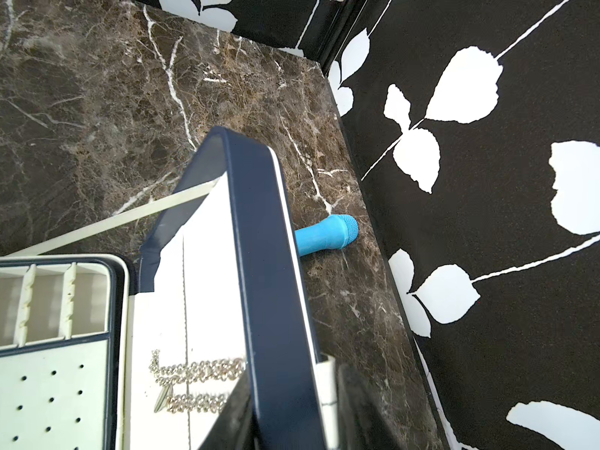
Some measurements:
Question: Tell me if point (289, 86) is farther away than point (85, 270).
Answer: Yes

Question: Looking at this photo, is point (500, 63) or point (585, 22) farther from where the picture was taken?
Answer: point (500, 63)

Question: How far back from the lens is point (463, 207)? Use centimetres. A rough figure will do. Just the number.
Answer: 34

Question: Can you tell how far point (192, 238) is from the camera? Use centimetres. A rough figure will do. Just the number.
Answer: 15

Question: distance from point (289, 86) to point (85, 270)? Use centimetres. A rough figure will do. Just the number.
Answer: 46

